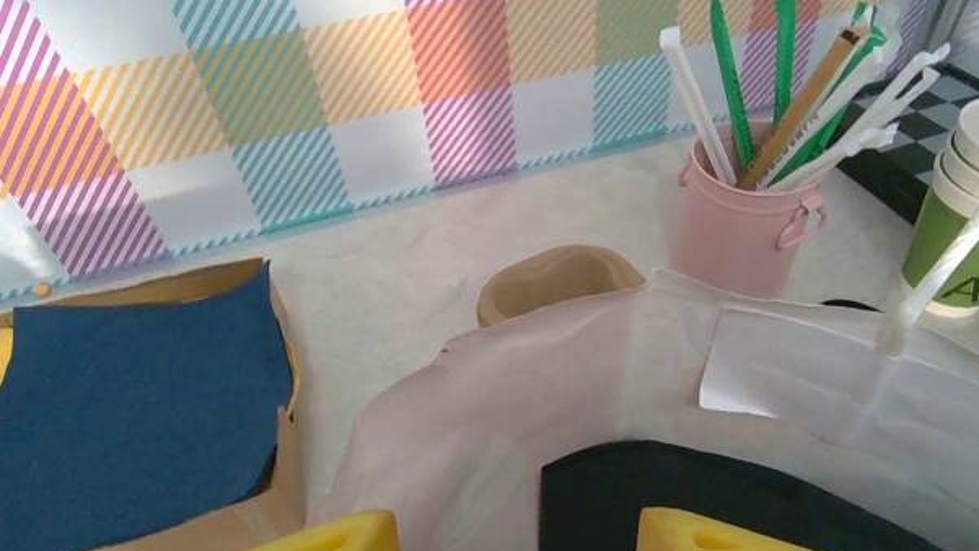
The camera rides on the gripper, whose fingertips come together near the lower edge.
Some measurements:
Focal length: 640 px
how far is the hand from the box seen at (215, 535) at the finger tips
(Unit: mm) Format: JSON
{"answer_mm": 330}
